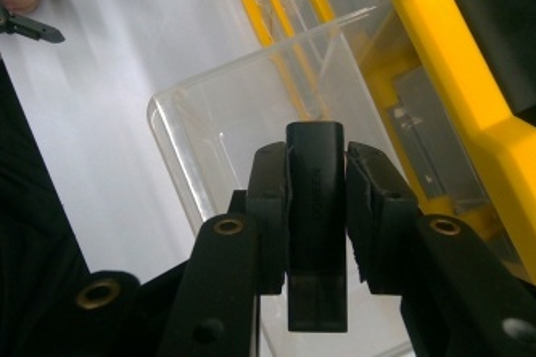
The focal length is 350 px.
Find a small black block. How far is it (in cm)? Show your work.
Location: (316, 213)
Edge pixels: (317, 123), (317, 332)
Size in pixels = 332 - 123 = 209 px
Physical size ≈ 5.8 cm
Distance = focal length * physical size / size in pixels = 350 * 5.8 / 209 = 9.7 cm
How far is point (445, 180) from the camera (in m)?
0.215
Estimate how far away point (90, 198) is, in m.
0.402
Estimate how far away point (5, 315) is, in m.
0.438
